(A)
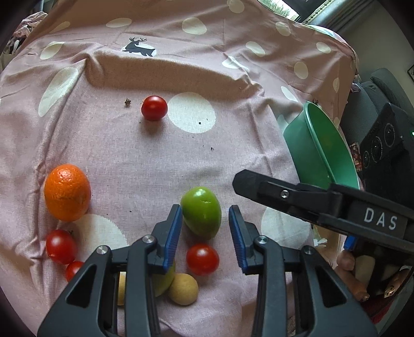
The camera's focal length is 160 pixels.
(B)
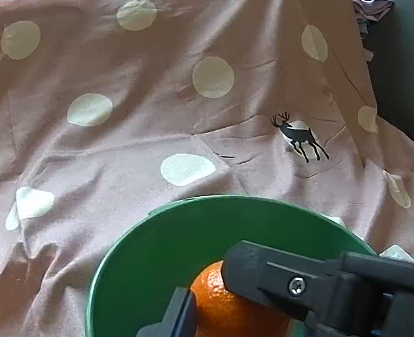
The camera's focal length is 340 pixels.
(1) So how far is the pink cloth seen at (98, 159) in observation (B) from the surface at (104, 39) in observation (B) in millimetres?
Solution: Roughly 219 millimeters
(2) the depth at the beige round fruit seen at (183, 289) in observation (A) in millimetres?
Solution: Roughly 91 millimeters
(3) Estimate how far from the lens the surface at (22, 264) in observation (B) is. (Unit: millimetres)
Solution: Roughly 246 millimeters
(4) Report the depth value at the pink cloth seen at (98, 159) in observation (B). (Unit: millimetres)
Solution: Roughly 415 millimeters
